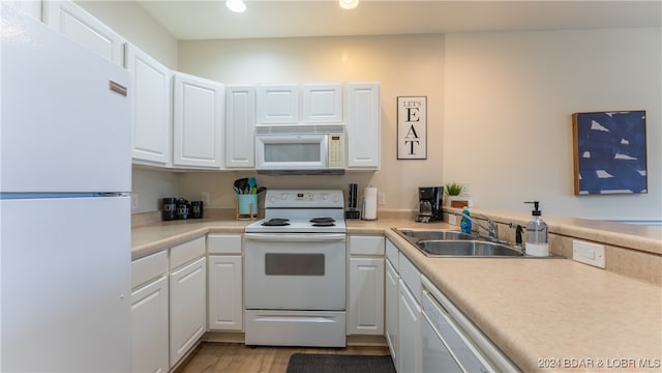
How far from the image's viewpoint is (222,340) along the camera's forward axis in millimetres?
2057

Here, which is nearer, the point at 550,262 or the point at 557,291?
the point at 557,291

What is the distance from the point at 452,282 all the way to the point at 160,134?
2066 millimetres

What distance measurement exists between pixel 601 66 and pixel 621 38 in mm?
298

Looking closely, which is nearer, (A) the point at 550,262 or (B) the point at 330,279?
(A) the point at 550,262

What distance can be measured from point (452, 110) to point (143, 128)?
256cm

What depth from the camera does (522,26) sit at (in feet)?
8.04

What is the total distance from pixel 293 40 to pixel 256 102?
79 cm

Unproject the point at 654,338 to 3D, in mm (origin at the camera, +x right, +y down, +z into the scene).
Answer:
(606, 284, 502)

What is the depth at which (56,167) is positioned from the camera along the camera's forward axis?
74 centimetres

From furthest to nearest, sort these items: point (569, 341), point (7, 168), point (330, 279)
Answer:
point (330, 279), point (7, 168), point (569, 341)

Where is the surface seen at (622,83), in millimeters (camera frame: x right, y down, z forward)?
(2694, -952, 2479)

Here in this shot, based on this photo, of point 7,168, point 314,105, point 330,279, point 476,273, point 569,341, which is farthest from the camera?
point 314,105

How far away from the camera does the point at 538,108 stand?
2.54 m

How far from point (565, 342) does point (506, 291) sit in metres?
0.25

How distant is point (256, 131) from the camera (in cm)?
228

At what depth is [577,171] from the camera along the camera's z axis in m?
2.46

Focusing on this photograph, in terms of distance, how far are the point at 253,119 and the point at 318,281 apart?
4.79ft

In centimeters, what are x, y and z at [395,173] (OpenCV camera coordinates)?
(63, -13, 261)

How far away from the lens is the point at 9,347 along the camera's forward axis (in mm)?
637

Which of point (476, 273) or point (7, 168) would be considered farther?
point (476, 273)

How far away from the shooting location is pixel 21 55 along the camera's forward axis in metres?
0.66

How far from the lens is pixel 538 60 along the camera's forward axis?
8.29 feet
